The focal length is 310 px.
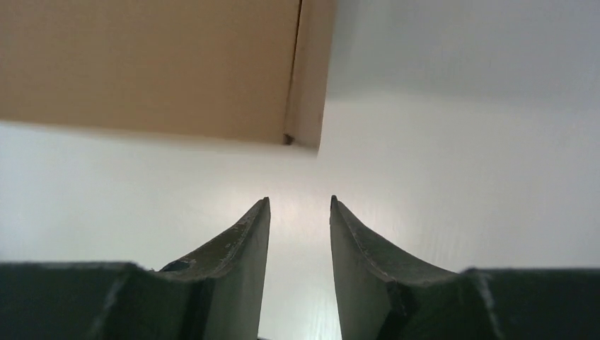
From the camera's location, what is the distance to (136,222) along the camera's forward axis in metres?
0.321

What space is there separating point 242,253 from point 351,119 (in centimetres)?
17.1

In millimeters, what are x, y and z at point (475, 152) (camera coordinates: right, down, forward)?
(123, -12, 216)

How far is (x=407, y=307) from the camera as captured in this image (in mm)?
48

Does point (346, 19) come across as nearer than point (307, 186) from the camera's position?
Yes

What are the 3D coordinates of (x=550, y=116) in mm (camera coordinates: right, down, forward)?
(163, -35, 198)

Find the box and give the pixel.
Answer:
[156,67]

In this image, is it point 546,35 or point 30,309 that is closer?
point 30,309

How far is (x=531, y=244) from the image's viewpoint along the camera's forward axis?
223mm

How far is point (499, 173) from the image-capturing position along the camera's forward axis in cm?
21.5

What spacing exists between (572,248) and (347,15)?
9.10 inches

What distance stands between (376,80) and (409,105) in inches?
1.17

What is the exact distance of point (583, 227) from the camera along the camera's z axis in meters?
0.210

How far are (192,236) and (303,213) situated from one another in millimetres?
122

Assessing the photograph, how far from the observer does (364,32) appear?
0.213 metres

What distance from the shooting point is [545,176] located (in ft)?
0.683

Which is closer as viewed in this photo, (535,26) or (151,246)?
(535,26)

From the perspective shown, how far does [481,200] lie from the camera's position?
0.224 meters
